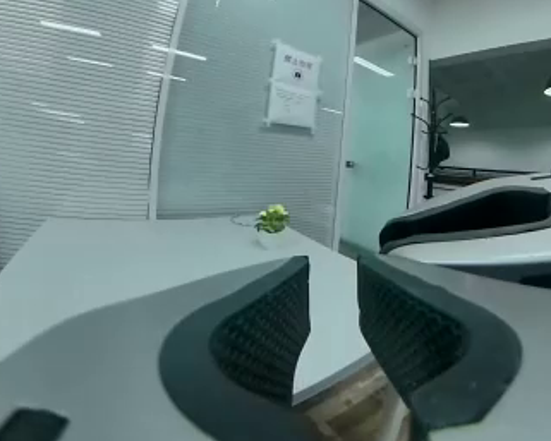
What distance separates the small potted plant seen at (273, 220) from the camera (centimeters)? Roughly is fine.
93 cm

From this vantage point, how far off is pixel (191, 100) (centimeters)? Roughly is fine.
109 cm

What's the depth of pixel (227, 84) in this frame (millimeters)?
1142 mm

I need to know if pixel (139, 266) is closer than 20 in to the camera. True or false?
False

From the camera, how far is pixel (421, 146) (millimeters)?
2007 mm

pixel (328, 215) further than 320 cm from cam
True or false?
False

